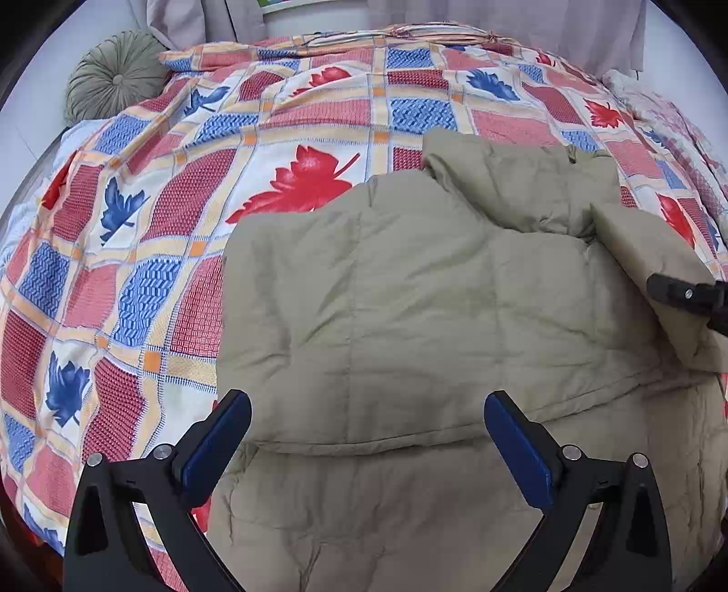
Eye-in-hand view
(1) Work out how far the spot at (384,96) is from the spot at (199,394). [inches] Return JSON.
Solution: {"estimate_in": 17.2}
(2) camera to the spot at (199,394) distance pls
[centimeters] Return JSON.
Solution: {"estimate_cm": 18.8}
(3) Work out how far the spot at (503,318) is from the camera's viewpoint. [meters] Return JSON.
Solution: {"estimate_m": 0.175}
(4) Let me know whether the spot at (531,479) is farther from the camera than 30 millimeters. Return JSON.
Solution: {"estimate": true}
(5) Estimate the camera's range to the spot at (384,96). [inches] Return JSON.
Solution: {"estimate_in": 12.8}
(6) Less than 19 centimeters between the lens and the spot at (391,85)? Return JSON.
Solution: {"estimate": false}
